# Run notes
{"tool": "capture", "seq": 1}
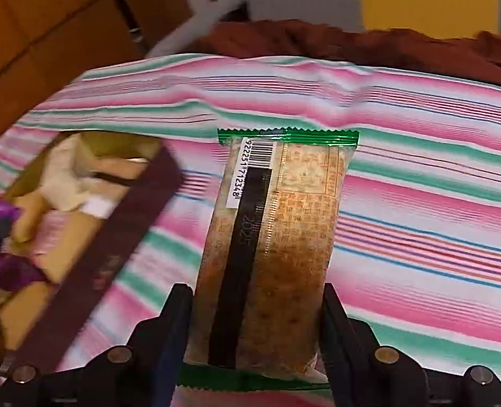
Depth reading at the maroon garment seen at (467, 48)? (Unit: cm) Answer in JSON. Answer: {"result_cm": 33.4}
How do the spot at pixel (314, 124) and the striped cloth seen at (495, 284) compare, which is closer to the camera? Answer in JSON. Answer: {"result": "striped cloth seen at (495, 284)"}
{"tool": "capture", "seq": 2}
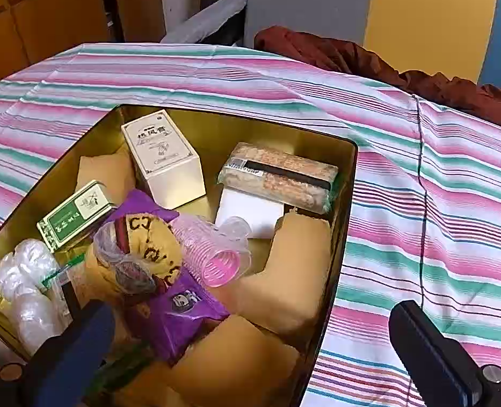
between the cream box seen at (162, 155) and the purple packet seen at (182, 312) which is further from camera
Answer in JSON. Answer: {"result": "cream box"}
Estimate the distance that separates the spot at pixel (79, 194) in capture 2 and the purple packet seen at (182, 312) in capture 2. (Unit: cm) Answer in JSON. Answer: {"result_cm": 14.2}
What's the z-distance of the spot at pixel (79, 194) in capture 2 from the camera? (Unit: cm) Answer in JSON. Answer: {"result_cm": 26.0}
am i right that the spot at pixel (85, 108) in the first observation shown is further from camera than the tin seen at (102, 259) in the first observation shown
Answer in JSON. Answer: {"result": true}
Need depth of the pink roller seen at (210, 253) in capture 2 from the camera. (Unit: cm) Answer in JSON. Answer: {"result_cm": 23.0}
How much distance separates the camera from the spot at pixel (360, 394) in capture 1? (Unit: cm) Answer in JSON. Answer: {"result_cm": 6.6}
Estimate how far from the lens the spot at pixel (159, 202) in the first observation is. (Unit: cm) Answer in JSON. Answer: {"result_cm": 32.1}
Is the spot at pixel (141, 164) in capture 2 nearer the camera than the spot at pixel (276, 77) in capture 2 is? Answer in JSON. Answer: {"result": true}
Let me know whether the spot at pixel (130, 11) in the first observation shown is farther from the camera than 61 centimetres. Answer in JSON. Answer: {"result": true}
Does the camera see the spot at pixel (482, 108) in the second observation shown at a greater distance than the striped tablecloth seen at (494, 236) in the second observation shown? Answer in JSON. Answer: {"result": true}
